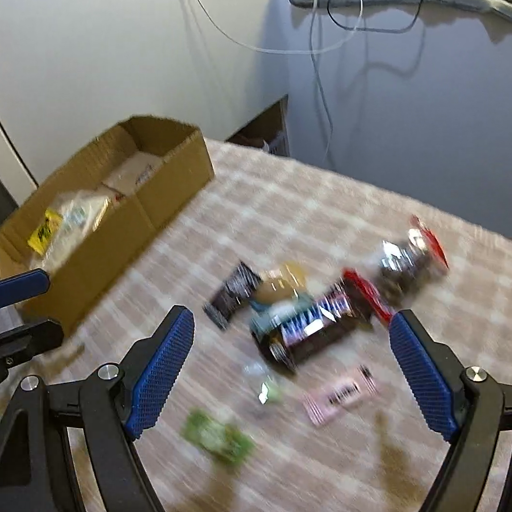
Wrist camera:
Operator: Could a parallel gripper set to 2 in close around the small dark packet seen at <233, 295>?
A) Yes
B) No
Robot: A)
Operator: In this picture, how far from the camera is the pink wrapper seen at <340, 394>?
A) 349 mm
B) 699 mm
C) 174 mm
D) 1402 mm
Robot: C)
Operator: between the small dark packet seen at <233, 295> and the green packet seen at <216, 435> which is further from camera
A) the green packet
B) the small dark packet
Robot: B)
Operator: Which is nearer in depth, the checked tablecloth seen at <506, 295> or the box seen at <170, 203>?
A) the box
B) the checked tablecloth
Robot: B)
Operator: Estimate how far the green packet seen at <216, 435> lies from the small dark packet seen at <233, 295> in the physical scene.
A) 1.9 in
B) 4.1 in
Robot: B)
